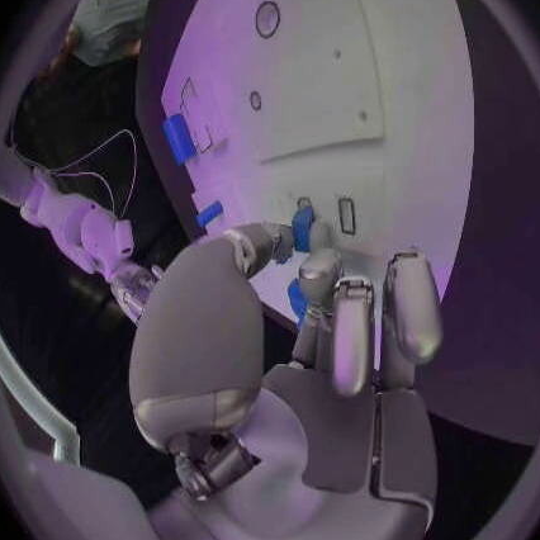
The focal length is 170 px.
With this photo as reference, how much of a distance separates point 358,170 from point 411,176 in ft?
0.109

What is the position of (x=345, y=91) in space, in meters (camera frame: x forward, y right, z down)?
(0.069, 0.039, -0.078)

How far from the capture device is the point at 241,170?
178 mm

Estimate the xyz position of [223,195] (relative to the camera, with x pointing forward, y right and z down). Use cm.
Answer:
(23.3, -6.6, -8.3)

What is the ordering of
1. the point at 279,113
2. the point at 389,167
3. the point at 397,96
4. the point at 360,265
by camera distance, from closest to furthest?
the point at 397,96
the point at 389,167
the point at 279,113
the point at 360,265

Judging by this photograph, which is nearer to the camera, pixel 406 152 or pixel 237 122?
pixel 406 152

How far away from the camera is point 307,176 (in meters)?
0.122

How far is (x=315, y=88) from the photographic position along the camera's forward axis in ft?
0.257

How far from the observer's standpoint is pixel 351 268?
0.470ft

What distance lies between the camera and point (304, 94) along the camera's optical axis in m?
0.085

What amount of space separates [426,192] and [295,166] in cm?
9.4

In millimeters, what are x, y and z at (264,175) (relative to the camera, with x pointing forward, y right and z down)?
(158, -6, -73)

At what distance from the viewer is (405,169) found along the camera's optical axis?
0.238 ft

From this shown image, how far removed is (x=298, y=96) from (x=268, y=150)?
4.8cm

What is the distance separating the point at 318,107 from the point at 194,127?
6.14 inches

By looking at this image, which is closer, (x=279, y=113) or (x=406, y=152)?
(x=406, y=152)

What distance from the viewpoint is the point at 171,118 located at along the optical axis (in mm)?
188

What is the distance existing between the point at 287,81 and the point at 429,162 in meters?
0.095

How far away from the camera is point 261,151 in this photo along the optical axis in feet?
0.452

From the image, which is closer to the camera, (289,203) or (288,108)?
(288,108)

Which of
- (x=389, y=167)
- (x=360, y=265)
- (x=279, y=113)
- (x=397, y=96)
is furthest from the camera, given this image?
(x=360, y=265)

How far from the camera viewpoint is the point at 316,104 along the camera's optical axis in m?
0.084

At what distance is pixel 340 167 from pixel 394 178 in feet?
0.118
